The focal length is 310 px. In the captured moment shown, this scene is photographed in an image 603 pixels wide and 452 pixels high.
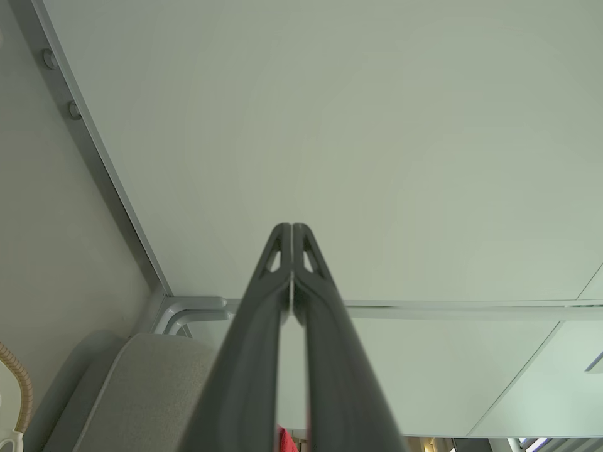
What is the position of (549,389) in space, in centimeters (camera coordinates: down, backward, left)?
(58.1, -110.3, -87.8)

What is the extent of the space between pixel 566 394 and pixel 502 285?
2.380 ft

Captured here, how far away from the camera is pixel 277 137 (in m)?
0.574

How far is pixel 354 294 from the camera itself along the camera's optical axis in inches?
33.32

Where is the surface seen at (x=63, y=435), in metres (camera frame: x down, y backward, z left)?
(0.389, -0.523, 0.437)

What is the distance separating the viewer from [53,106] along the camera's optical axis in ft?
1.811

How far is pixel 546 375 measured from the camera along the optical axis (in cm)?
105.0

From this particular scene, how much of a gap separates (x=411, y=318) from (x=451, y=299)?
0.122 meters

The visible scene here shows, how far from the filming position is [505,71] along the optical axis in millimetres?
486

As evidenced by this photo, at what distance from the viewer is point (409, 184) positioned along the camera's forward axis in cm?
62.8

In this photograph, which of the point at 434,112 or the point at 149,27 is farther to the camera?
the point at 434,112

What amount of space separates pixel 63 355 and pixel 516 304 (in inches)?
43.37

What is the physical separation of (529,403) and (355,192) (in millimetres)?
1180

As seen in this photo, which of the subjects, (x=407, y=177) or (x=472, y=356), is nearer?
(x=407, y=177)

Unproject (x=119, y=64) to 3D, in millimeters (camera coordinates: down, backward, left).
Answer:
(-281, -494, 316)

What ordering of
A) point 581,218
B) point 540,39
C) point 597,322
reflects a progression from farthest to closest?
point 597,322, point 581,218, point 540,39

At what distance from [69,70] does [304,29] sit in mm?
424

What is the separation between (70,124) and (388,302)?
2.894 ft

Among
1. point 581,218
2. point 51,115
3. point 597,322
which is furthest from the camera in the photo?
point 597,322

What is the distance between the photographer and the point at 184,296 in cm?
87.9

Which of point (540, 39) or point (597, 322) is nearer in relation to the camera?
point (540, 39)

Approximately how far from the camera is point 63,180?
579 mm

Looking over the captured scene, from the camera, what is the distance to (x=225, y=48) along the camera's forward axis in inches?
18.86
